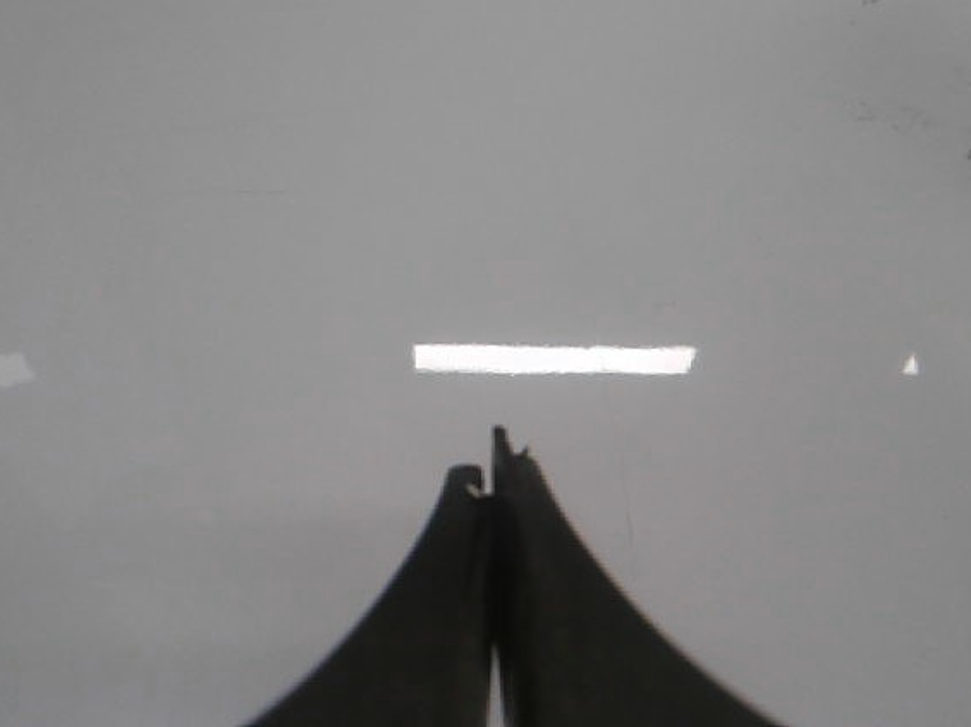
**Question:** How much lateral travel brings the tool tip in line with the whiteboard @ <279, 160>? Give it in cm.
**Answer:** Maybe 9.8 centimeters to the left.

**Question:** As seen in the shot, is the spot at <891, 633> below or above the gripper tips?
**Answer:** In the shot, the spot at <891, 633> is below the gripper tips.

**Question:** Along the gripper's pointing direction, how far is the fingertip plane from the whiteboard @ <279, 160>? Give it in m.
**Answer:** Around 0.289 meters to go.

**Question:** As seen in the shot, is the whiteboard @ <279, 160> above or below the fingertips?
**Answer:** In the shot, the whiteboard @ <279, 160> is above the fingertips.

